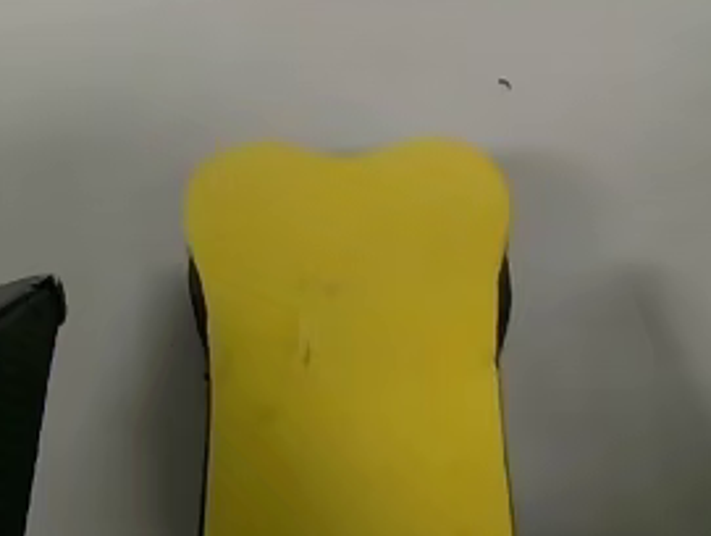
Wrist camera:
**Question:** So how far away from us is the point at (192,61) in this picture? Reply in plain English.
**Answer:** Roughly 14.8cm from the viewpoint.

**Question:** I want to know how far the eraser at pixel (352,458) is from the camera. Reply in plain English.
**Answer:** Looks like 10.2cm.

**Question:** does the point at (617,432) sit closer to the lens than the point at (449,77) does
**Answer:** yes

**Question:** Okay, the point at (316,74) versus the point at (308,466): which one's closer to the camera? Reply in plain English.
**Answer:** The point at (308,466) is in front.

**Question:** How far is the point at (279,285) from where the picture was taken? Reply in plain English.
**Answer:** Estimated at 11.0cm.

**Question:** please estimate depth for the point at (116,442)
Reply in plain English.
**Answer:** I'd estimate 12.0cm.

